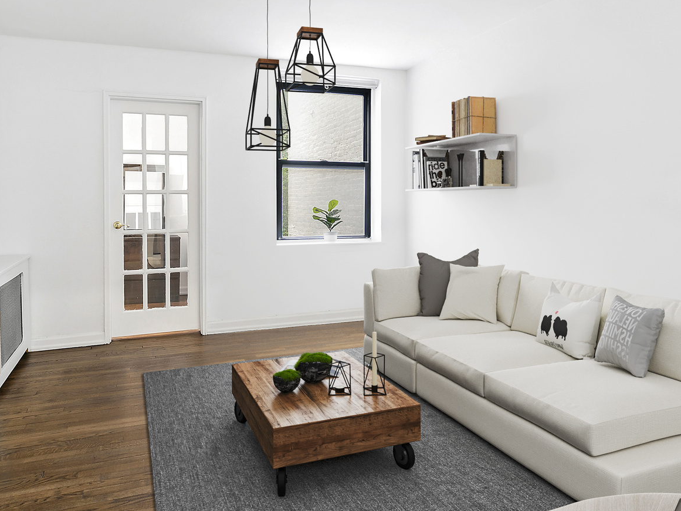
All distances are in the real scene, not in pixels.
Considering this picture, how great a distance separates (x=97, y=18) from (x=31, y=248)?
1968mm

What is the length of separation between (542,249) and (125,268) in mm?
3500

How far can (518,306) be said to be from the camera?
12.4ft

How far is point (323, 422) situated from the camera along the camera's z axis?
2440mm

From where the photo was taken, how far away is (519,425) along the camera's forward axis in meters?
2.69

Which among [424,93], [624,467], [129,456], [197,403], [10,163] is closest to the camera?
[624,467]

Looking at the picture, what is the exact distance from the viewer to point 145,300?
5.16m

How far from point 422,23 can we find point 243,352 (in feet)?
9.81

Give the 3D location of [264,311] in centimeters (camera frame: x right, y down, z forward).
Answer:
(-73, 52, 550)

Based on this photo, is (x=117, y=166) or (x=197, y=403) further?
(x=117, y=166)

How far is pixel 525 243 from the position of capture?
430 centimetres

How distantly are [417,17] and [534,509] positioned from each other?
3366 mm

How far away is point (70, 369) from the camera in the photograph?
424 centimetres

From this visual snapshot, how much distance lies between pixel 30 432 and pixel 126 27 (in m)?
2.99

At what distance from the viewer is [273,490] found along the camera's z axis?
2.50 metres

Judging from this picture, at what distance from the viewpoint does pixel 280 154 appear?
5.60 m

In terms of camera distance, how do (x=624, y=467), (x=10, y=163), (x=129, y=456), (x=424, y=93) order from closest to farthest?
(x=624, y=467) → (x=129, y=456) → (x=10, y=163) → (x=424, y=93)

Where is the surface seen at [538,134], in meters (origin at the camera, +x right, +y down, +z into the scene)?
(1.43, -0.89, 4.09)

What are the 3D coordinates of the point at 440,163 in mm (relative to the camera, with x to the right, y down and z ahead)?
(870, -816, 4944)

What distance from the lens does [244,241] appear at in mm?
5356

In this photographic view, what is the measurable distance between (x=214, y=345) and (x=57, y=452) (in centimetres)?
207

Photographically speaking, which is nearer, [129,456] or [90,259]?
[129,456]

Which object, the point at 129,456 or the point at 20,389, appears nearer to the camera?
the point at 129,456
